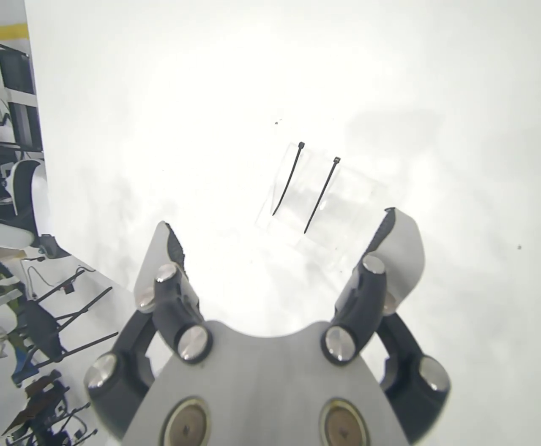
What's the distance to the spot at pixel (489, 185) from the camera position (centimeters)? 15.6
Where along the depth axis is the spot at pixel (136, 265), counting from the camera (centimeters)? 36.1
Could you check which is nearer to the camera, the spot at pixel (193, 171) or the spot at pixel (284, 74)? spot at pixel (284, 74)
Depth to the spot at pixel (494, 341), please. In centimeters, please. 16.9
